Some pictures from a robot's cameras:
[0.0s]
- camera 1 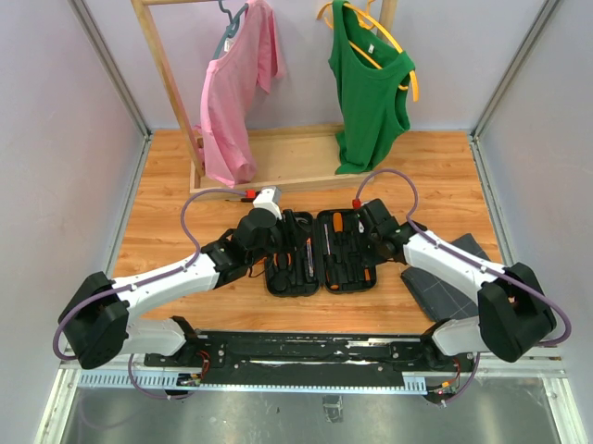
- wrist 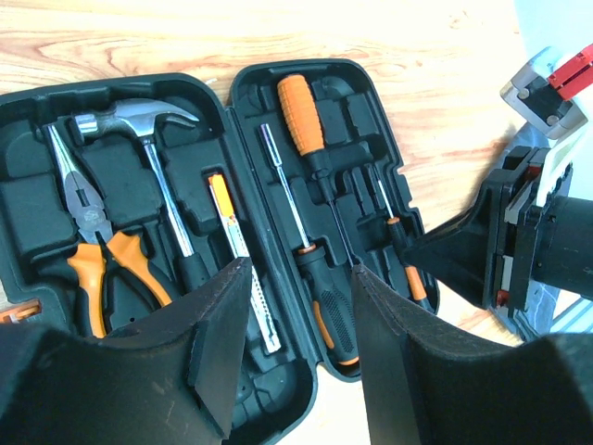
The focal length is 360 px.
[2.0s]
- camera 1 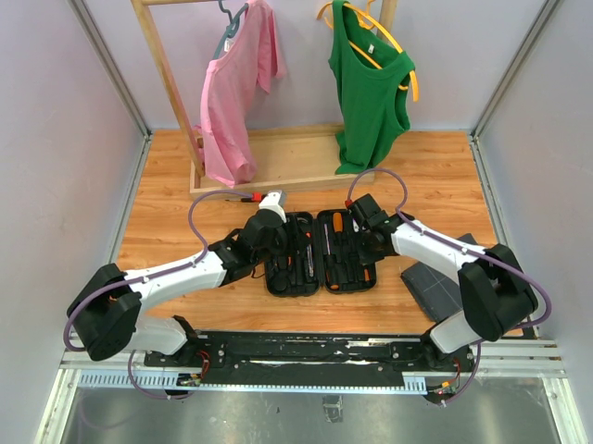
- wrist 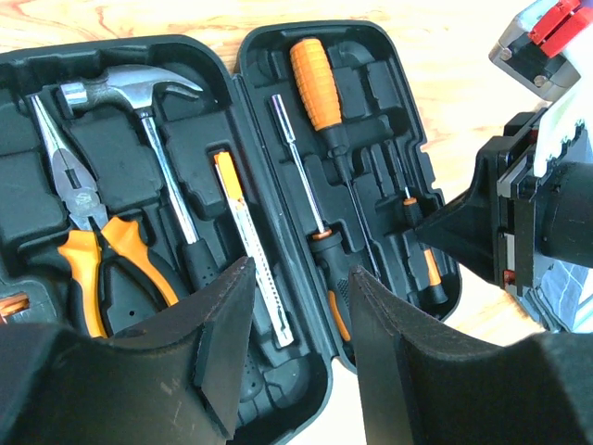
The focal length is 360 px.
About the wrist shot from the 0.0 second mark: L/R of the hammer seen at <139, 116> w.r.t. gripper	left
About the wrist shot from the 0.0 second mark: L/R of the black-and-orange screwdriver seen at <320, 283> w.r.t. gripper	right
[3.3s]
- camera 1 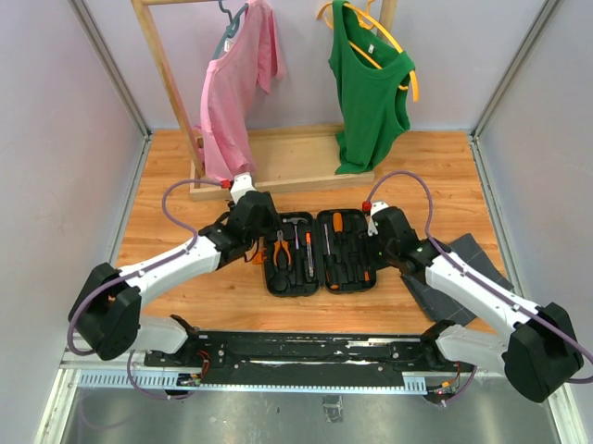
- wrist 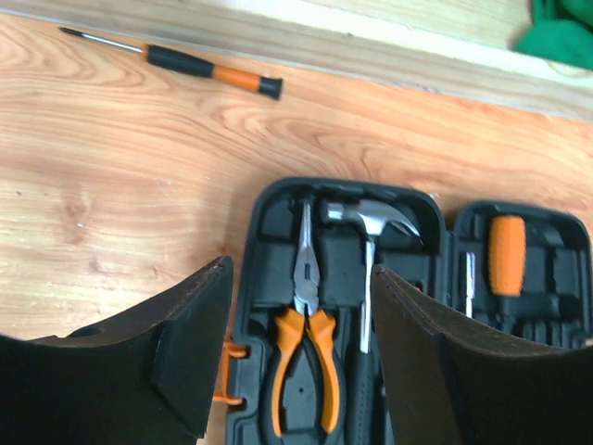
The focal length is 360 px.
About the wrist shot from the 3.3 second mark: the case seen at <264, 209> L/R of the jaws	left
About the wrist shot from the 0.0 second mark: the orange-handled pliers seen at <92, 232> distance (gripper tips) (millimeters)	135
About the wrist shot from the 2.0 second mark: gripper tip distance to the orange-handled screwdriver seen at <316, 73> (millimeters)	163
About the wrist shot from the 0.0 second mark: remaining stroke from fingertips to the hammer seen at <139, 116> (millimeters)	114
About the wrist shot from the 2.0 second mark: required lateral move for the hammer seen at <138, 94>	left
